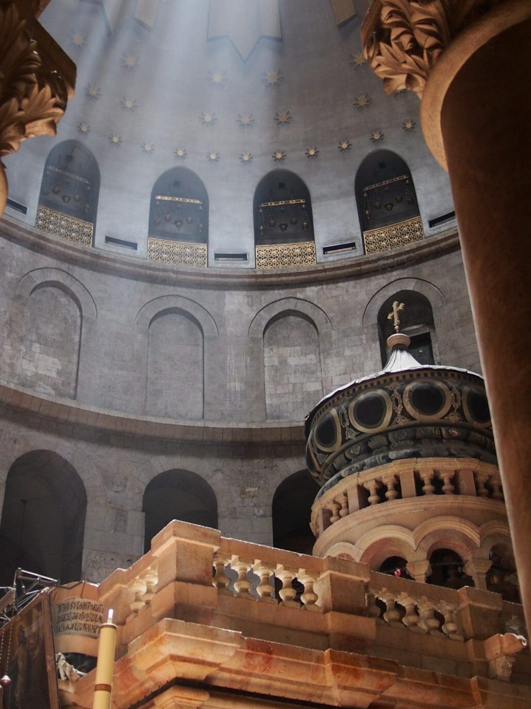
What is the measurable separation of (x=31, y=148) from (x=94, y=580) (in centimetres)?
1077

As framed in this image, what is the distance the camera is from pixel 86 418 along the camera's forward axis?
2224 centimetres

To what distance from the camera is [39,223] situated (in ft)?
80.5

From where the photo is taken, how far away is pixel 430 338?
964 inches

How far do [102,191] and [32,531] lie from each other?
858 cm

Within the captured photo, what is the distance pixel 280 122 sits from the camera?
27.4m

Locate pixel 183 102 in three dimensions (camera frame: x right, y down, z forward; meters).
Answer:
(-2.18, -6.74, 27.47)

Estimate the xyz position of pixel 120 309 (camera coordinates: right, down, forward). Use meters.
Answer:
(-3.47, -1.07, 24.63)

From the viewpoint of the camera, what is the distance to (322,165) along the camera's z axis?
2710 cm

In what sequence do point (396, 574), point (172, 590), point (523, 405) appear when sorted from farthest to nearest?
point (396, 574) > point (172, 590) > point (523, 405)

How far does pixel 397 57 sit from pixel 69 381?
1752cm

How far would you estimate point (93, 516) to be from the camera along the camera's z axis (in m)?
21.4

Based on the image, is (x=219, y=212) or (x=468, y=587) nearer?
(x=468, y=587)

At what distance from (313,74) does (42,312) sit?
9.85m

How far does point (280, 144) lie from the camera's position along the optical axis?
2741 centimetres

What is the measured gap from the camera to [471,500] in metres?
15.1

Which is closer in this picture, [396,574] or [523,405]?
[523,405]

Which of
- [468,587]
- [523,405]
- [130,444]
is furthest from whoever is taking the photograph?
[130,444]

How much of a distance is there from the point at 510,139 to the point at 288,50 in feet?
76.0

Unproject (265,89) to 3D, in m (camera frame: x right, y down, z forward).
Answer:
(0.00, -7.12, 27.69)

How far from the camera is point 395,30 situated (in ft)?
21.9

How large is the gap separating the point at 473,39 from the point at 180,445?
17921mm

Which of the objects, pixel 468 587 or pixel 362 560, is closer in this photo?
pixel 468 587
